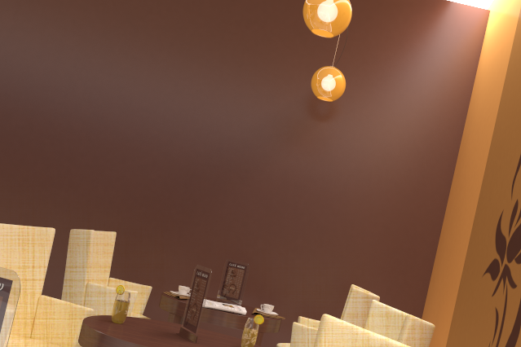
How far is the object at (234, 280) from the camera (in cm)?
524.3
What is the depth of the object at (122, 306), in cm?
328.4
